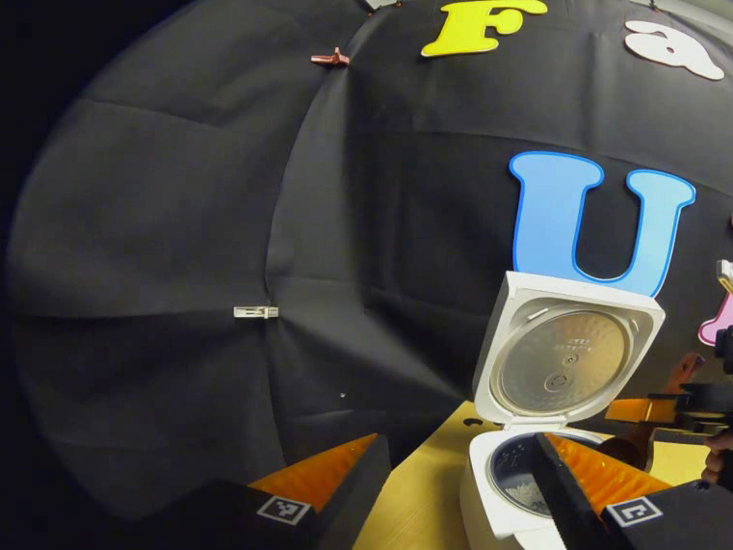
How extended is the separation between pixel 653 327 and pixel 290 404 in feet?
2.452

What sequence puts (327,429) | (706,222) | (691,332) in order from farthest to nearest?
(327,429)
(691,332)
(706,222)

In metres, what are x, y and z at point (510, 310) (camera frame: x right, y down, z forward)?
(0.151, 0.042, 0.296)

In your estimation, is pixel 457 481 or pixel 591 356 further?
pixel 457 481

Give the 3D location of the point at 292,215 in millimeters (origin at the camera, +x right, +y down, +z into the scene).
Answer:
(-170, -148, 663)

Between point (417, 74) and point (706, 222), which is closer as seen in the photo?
point (706, 222)

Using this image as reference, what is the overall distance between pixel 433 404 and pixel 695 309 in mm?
660

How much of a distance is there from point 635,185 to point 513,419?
48.6 cm

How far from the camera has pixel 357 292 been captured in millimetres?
715

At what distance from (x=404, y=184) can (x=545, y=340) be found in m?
0.450

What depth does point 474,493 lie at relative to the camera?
0.856ft

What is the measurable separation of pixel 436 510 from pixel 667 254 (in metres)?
0.626

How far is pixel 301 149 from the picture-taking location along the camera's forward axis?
658 millimetres

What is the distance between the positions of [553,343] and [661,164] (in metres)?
0.413

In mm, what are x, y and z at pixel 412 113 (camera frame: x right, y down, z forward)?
(71, -399, 584)

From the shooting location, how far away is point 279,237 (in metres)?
0.655

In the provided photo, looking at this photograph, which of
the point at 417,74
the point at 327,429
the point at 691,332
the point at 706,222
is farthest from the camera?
the point at 327,429

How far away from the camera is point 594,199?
399 mm

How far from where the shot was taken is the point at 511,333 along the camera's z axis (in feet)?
1.022

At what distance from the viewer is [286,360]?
673 millimetres

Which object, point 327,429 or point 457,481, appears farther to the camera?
point 327,429

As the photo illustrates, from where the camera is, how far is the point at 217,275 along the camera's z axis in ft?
1.843

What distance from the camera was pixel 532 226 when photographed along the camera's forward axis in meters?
0.471
